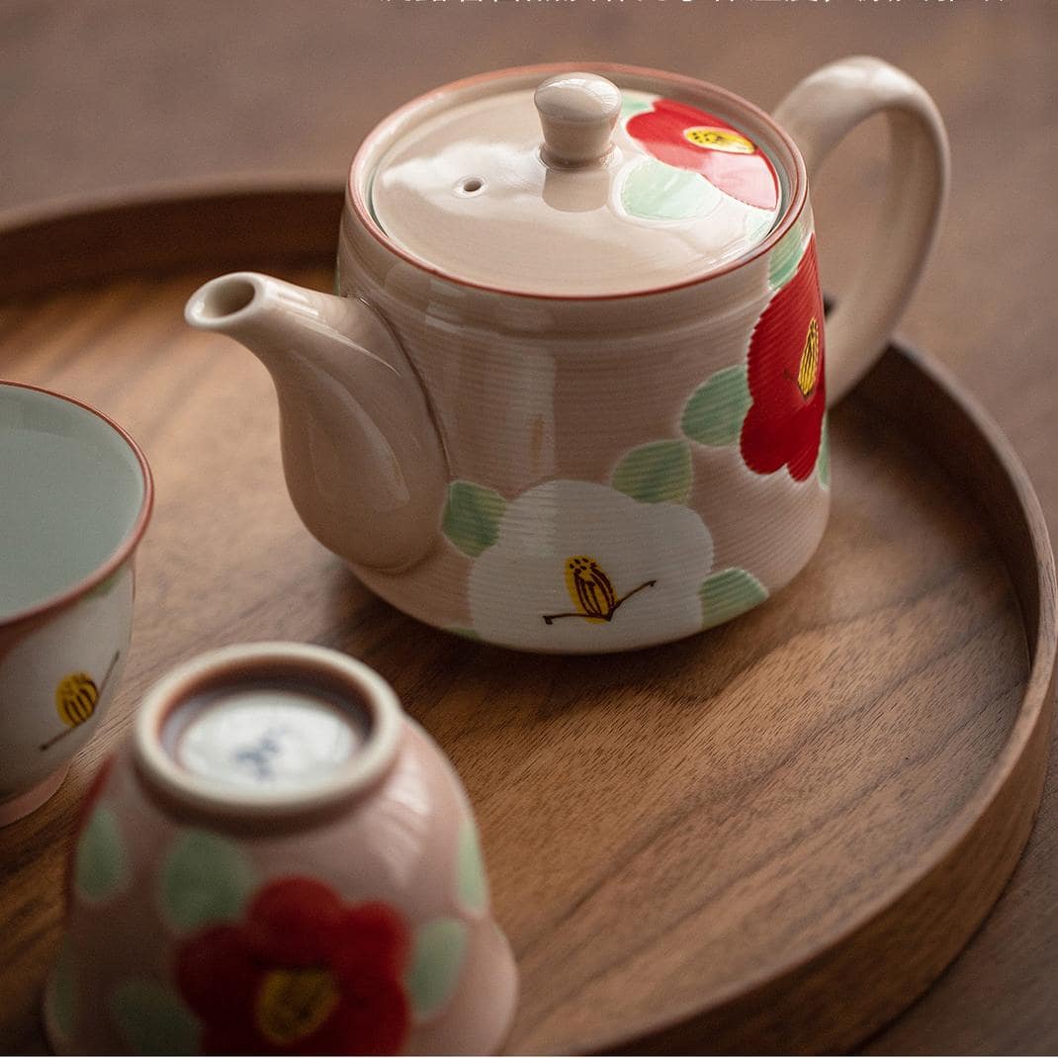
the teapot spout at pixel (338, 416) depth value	48.2 cm.
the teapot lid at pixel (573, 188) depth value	48.2 cm.
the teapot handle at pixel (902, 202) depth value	54.6 cm.
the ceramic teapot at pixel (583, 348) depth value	46.4 cm.
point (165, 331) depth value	62.1 cm.
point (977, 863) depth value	46.0 cm.
